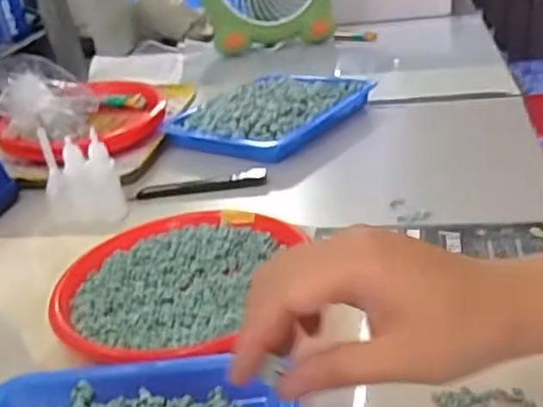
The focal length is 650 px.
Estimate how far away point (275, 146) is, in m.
0.708
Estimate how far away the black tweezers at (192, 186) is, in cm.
61.6
